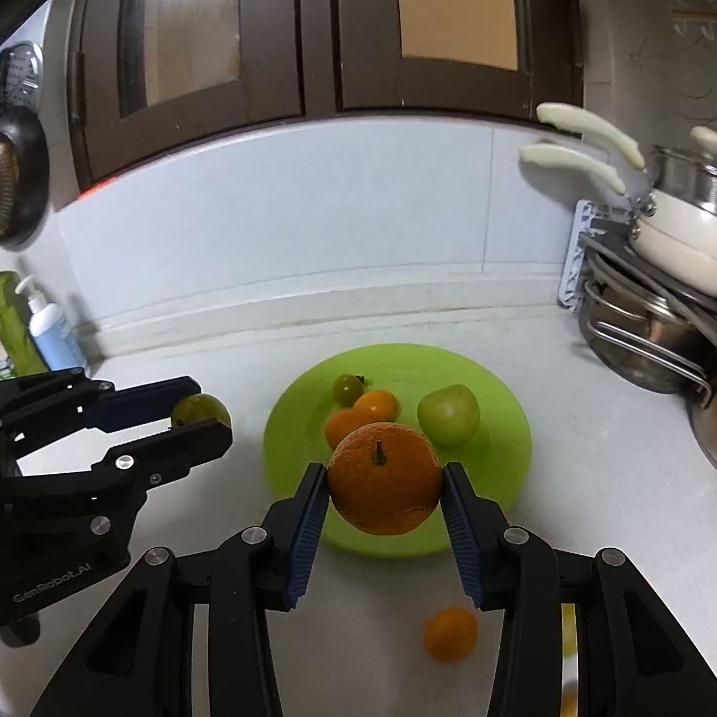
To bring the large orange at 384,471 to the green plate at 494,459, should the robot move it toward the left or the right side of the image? Right.
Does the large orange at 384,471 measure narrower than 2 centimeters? Nope.
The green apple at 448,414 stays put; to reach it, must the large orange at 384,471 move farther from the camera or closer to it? Farther.
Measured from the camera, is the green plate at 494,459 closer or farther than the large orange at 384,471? Farther.
